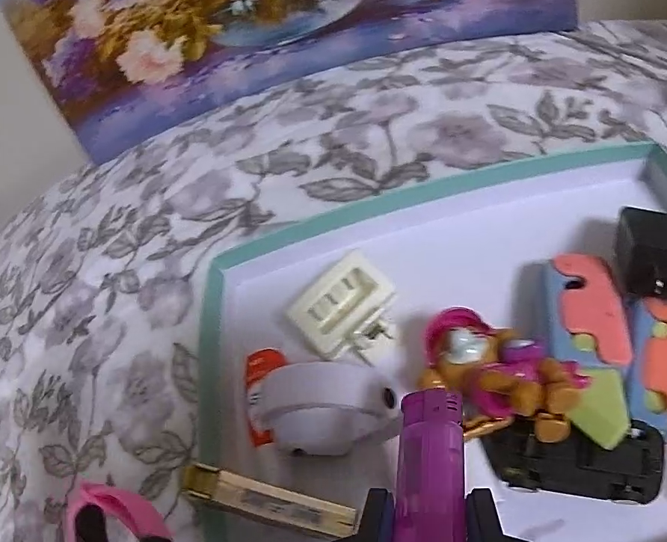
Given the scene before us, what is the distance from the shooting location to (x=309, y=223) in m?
0.278

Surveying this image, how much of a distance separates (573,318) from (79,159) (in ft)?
2.217

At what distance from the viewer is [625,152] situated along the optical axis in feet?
0.788

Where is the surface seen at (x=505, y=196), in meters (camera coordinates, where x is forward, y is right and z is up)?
(0.267, 0.102, 0.049)

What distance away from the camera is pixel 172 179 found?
436 millimetres

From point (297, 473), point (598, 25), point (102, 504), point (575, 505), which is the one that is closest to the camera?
point (102, 504)

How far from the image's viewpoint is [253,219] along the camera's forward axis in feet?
1.132

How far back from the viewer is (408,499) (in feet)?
0.359

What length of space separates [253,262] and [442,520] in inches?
8.61

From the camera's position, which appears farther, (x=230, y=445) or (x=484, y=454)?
(x=230, y=445)

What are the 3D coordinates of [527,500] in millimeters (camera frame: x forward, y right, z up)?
(168, 83, -98)

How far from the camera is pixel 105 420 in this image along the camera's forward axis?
0.952ft

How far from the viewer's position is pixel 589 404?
0.152m

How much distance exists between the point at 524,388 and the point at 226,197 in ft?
0.955

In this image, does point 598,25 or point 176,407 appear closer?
point 176,407

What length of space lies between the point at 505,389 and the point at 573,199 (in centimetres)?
16.2

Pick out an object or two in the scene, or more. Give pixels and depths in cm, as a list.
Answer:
- gold stick (265, 502): 17.6 cm
- black toy car (579, 463): 14.8 cm
- purple lighter (426, 528): 10.3 cm
- round grey gadget (325, 412): 19.0 cm
- cream plug adapter (345, 302): 23.3 cm
- black charger (659, 254): 17.0 cm

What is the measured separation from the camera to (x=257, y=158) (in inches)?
15.02
